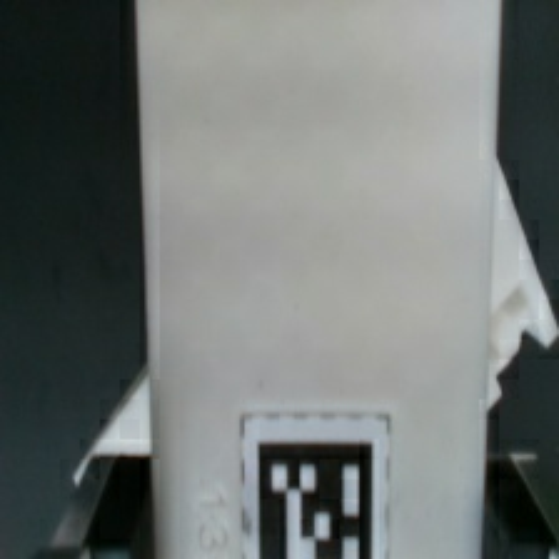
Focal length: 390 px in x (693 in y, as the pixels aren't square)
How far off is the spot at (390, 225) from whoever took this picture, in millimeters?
Measured from the camera, the spot at (390, 225) is 69 millimeters away.

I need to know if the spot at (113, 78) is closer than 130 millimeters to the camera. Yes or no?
No

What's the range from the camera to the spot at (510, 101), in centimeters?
The spot at (510, 101) is at a depth of 23 centimeters.

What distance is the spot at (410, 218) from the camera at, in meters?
In this image, the depth of the spot at (410, 218) is roughly 0.07 meters.

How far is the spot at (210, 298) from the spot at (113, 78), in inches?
Taking depth into account, the spot at (210, 298) and the spot at (113, 78) are 8 inches apart.

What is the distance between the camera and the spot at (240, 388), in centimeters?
The spot at (240, 388) has a depth from the camera of 7 centimeters.

